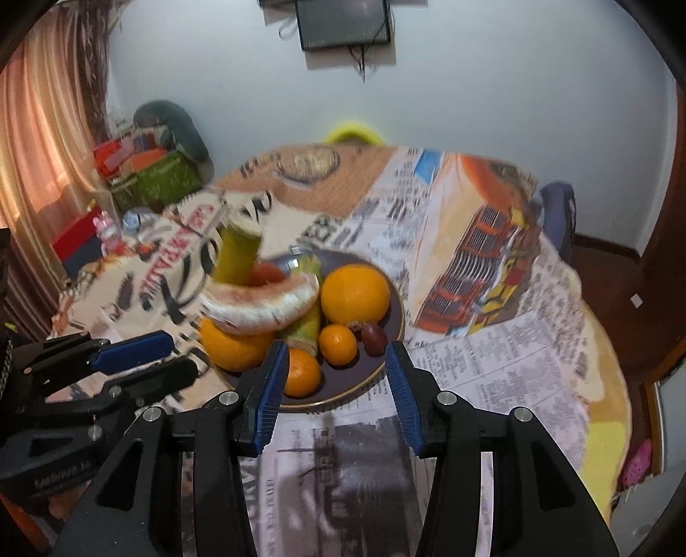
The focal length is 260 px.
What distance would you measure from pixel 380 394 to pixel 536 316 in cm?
18.8

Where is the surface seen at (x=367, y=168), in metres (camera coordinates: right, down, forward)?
(0.065, -0.232, 0.495)

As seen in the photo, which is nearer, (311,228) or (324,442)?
(324,442)

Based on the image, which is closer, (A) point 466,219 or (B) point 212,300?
(B) point 212,300

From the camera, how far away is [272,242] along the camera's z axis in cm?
37.4

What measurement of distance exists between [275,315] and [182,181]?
5.138ft

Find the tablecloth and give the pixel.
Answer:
(492, 342)

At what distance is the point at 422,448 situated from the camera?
0.200 feet

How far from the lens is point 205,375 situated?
225 mm

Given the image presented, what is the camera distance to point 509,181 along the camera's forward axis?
1.307ft

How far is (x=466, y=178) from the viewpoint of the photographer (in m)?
0.403

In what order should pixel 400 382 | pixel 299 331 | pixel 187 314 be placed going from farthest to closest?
pixel 187 314, pixel 299 331, pixel 400 382

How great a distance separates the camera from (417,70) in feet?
2.775

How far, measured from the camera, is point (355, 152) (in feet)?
1.782

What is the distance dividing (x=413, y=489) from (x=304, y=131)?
4.630 ft

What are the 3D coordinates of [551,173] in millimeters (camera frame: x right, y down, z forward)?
(1126, -575, 948)

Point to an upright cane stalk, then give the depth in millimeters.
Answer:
(236,256), 207 millimeters

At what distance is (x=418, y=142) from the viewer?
43.12 inches

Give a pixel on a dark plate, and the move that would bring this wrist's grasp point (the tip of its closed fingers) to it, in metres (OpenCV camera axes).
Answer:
(377, 368), offset (0.032, 0.030, 0.071)

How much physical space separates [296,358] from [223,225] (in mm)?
270
